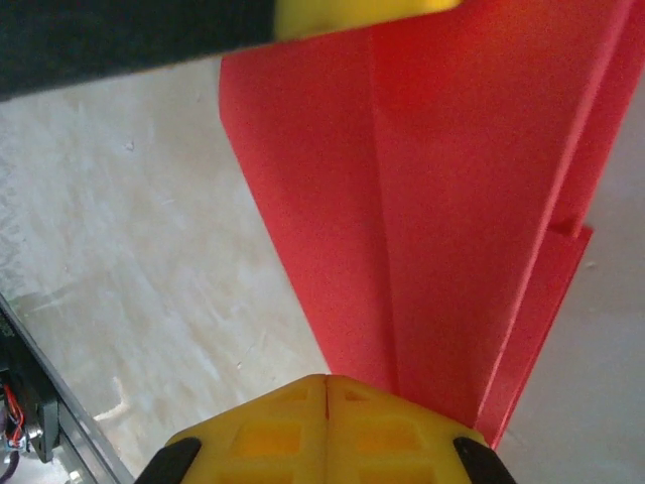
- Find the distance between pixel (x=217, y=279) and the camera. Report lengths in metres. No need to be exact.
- Around 0.13 metres.
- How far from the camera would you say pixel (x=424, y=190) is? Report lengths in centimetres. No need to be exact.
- About 8 centimetres.
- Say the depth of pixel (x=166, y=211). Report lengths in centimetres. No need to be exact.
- Roughly 15 centimetres from the viewpoint.
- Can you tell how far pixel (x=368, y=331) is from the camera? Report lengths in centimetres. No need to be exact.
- It's 10 centimetres away.
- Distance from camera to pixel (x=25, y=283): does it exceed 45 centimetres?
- Nope.
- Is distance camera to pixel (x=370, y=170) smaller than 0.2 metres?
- Yep.
